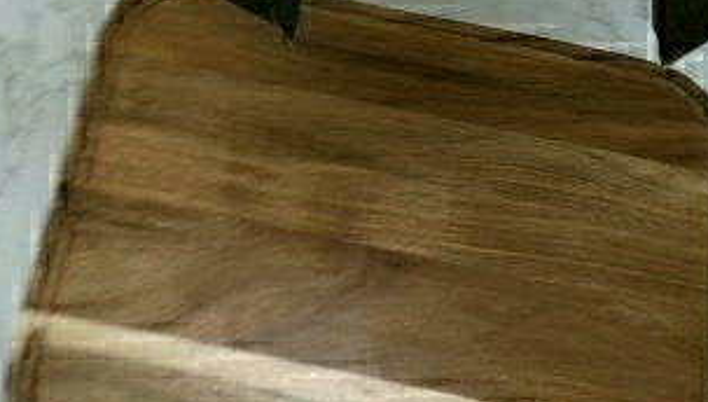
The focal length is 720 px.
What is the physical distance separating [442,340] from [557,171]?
0.120 metres

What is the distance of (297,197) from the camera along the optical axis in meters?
0.413

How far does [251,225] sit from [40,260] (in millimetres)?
116

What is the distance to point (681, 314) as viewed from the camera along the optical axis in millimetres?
418

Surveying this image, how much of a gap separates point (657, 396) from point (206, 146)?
28.8 centimetres

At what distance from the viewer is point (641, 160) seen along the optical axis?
435 mm

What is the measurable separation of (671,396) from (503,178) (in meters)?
0.150

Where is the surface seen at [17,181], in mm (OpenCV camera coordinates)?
(-194, -11, 412)

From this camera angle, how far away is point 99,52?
419 millimetres

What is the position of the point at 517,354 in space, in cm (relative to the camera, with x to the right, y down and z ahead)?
(9.1, 8.5, 40.6)

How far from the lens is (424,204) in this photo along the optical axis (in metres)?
0.418

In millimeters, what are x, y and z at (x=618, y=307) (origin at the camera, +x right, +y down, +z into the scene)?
(149, 60, 416)

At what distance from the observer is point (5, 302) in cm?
39.7

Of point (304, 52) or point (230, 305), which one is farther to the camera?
point (304, 52)

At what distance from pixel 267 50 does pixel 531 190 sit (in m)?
0.176

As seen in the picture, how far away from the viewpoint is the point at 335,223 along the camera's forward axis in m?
0.412

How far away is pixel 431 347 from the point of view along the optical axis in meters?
0.403

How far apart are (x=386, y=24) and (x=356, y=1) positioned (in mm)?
28

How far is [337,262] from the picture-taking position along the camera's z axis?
40.7 centimetres
